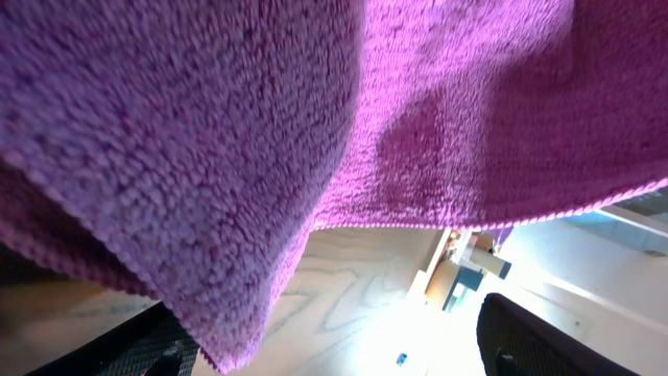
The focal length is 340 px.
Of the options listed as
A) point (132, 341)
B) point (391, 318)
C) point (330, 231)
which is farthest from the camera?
point (391, 318)

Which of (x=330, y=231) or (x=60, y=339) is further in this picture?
(x=330, y=231)

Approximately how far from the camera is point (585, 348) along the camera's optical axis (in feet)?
0.210

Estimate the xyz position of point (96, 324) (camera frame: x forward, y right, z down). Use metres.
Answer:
(0.084, -0.060, 0.034)

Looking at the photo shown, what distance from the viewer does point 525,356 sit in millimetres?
73

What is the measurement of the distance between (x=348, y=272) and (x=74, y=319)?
206 mm

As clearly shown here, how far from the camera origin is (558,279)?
9.181ft

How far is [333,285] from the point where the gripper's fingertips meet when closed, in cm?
15.9

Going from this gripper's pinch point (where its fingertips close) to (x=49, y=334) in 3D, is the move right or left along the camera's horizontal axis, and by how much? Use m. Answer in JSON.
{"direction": "left", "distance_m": 0.063}

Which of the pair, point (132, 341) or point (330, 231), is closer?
point (132, 341)

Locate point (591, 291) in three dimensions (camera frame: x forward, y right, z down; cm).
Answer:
(270.5, 205.3, 83.3)

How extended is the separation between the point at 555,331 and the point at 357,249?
20.0cm

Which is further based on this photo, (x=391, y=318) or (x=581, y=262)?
(x=581, y=262)

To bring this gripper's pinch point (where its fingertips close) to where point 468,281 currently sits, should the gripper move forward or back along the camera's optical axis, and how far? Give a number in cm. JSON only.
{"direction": "forward", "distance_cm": 133.4}

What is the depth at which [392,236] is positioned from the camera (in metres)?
0.370

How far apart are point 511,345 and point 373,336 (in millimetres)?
527

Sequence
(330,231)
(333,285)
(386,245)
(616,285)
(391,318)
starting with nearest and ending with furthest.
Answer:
(330,231), (333,285), (386,245), (391,318), (616,285)

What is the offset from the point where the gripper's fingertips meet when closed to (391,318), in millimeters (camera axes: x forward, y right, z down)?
(598, 114, 232)

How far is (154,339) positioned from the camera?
7.4 centimetres

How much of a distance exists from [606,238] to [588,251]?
0.530 feet

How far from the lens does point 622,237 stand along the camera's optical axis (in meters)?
2.555

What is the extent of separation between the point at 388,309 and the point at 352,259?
1.262ft

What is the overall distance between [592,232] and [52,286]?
332.5cm

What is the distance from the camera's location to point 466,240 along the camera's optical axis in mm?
1335

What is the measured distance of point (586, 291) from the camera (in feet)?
8.916

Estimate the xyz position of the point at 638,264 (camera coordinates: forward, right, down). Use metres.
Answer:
(2.548, 2.290, 0.579)

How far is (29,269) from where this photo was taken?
0.066 m
